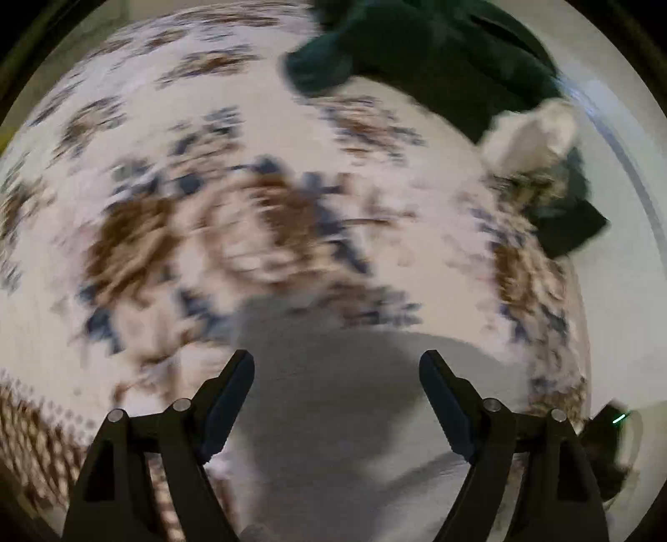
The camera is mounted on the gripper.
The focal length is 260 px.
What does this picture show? It shows a black robotic gripper over a floral-patterned fabric surface with a dark green crumpled cloth lying on it.
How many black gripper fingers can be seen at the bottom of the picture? Two gripper fingers.
Compare the depth of the spot at pixel [184, 221] and the spot at pixel [121, 304]; which is closer to the camera? The spot at pixel [121, 304]
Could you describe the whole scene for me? A wide, slightly blurry view looks down on pale fabric printed with brown and blue-grey flowers, with a grey shadow falling across it. A crumpled dark green cloth lies near the top right, with something whitish beside it. Black gripper fingers reach in from the bottom, and a dark object with a small green light sits at the lower right.
Which sits in front relative to the camera, the spot @ [529, 133] or the blurred floral bedspread @ [175, 233]? The blurred floral bedspread
